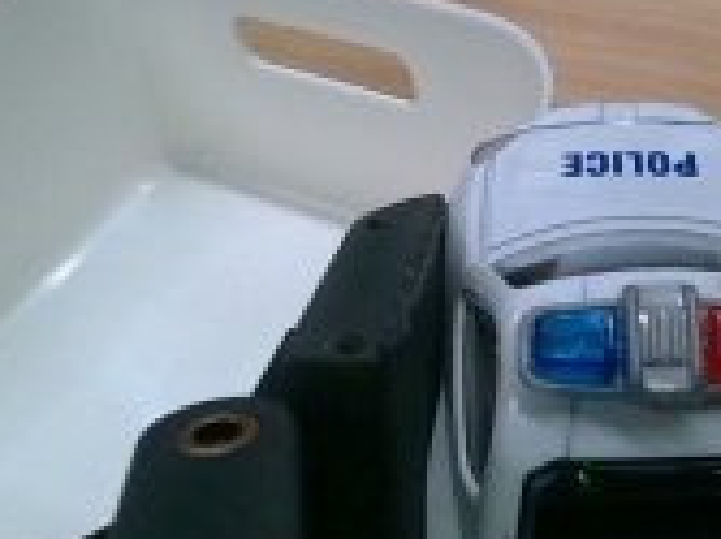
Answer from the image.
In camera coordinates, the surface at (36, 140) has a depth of 13 in.
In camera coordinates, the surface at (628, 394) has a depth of 3 in.
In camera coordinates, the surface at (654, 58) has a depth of 14 in.
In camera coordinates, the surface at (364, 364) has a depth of 3 in.
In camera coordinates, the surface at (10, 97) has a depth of 13 in.
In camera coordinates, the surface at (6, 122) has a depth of 13 in.
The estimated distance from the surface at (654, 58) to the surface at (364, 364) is 12 in.
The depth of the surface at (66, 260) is 14 in.
